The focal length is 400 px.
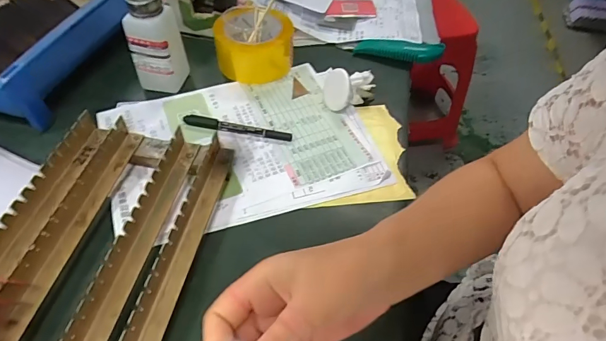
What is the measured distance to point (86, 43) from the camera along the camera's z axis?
50.0 centimetres

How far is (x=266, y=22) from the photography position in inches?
22.12

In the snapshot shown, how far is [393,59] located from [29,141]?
491 millimetres

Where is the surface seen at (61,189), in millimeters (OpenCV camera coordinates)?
(-247, 20, 406)

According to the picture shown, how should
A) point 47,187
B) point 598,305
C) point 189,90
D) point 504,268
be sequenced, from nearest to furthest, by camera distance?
point 598,305, point 504,268, point 47,187, point 189,90

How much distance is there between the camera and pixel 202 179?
39.7 centimetres

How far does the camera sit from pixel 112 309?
33.3 cm

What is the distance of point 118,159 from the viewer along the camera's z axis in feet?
1.41

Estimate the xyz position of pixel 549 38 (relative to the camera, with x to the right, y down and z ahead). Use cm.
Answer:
(121.0, -64.6, 195.2)

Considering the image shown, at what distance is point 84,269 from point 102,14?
1.034 feet

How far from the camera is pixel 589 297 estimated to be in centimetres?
22.1

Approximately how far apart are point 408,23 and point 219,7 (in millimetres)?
297

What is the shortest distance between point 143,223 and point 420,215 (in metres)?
0.25

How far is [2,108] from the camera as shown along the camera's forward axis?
45.3cm

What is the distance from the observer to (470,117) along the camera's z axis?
5.130 feet

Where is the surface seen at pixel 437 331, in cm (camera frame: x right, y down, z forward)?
(14.8, 17.8, 44.0)

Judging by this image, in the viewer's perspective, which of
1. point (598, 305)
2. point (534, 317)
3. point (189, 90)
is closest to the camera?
point (598, 305)

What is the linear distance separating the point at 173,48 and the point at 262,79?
125 millimetres

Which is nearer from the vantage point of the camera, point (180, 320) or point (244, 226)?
point (180, 320)

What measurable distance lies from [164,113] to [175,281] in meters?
0.24

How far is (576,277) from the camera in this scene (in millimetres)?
227

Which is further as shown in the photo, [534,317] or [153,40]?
[153,40]

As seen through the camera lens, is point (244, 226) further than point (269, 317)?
Yes
